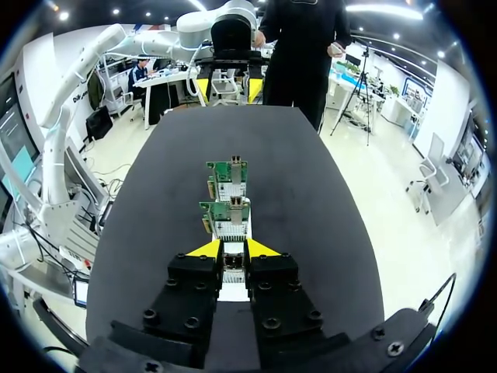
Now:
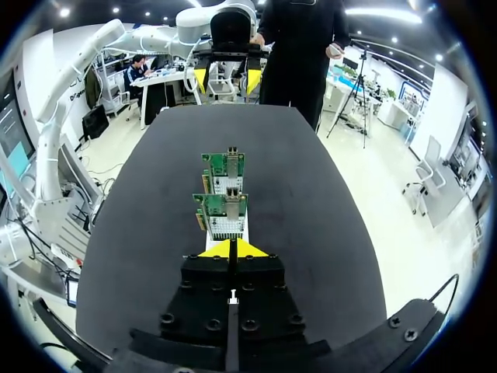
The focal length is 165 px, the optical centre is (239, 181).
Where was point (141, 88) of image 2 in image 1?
[144, 89]
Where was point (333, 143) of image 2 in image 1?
[337, 140]
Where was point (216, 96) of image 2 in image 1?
[219, 95]
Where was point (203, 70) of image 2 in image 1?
[206, 80]
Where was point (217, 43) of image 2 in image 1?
[219, 50]
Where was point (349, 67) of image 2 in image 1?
[352, 64]
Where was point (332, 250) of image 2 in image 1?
[332, 251]
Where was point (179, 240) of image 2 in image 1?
[186, 242]
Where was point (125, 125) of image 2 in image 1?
[129, 125]
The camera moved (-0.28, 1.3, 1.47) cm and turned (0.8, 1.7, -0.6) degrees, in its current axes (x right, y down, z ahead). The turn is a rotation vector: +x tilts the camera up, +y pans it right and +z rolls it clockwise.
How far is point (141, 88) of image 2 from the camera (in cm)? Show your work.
Same point in image 1: (144, 89)
Lens distortion: too large to triangulate
Estimated depth ≈ 186.5 cm
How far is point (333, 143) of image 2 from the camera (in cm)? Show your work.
Same point in image 1: (337, 140)
Lens distortion: too large to triangulate
Estimated depth ≈ 194.9 cm
